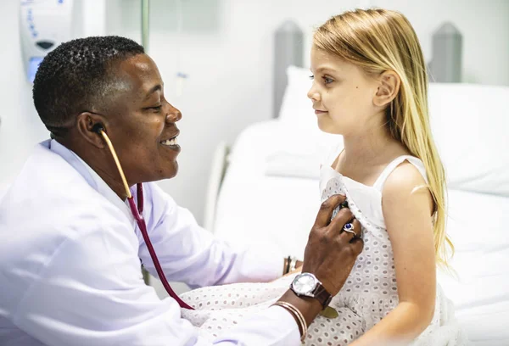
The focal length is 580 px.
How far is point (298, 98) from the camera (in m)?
2.584
